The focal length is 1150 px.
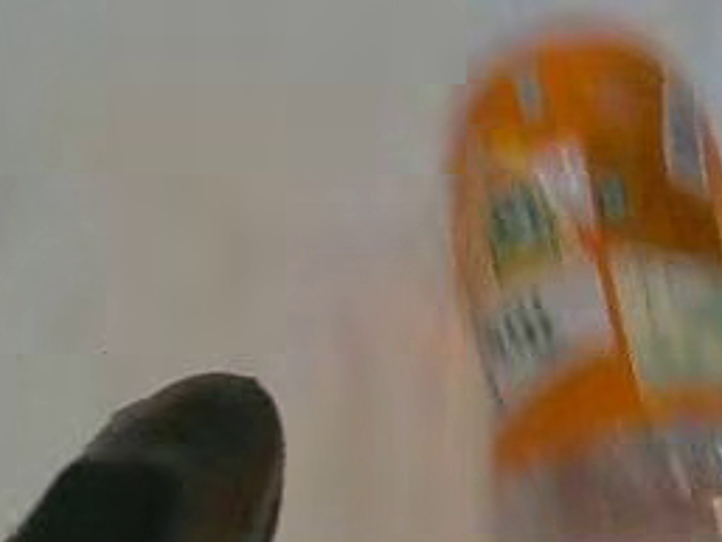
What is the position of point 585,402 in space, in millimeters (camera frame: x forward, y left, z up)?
(196, -39, -23)

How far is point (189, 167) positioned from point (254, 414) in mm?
207

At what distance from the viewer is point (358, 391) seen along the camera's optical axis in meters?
0.244

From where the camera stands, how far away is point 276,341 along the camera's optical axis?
258mm

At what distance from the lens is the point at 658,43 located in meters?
0.293

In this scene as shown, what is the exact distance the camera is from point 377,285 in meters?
0.263

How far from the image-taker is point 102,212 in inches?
11.64

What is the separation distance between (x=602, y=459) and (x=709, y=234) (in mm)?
50

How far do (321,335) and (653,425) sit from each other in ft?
0.292

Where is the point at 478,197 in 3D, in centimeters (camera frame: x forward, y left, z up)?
(23.5, -2.4, 1.5)

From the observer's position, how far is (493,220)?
0.741 feet

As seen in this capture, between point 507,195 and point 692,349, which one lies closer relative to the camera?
point 692,349

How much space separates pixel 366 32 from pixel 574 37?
2.29 inches

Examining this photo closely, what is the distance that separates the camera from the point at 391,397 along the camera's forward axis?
0.242 metres

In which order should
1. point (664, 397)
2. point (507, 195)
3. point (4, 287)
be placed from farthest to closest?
point (4, 287), point (507, 195), point (664, 397)

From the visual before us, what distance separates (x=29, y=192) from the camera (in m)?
0.306

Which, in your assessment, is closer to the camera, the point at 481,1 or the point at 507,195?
the point at 507,195
